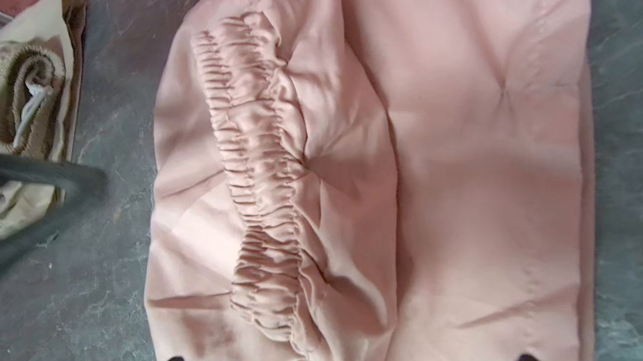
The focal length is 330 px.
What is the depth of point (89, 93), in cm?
39.8
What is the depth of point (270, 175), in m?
0.15
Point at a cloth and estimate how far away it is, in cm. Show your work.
Position in the image: (421, 6)
Opposite edges: (155, 197), (592, 197)
Span in the image = 592 - 155 = 437 px
Actual span ~ 24.6 cm
Distance from the camera = focal length * actual span / span in the image = 330 * 24.6 / 437 = 18.6 cm
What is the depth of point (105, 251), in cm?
34.2
